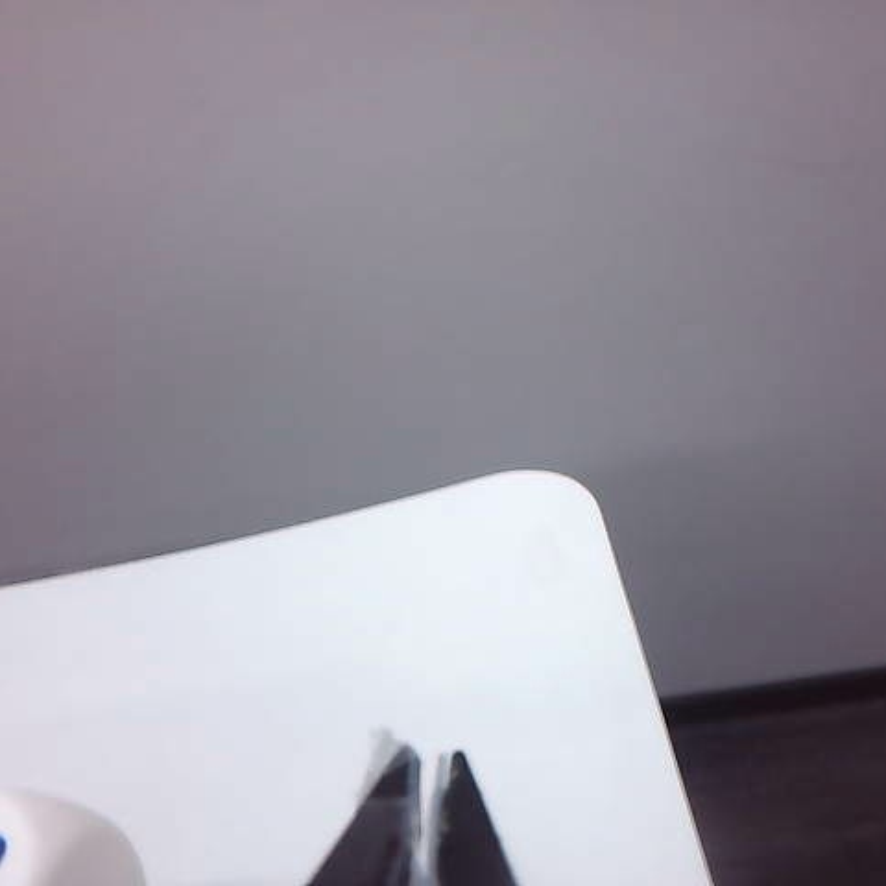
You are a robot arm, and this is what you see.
The lateral shift required before the jaws line up with the dice at (11, 840) is 6 inches left.
The camera is separated from the dice at (11, 840) by 10 inches.
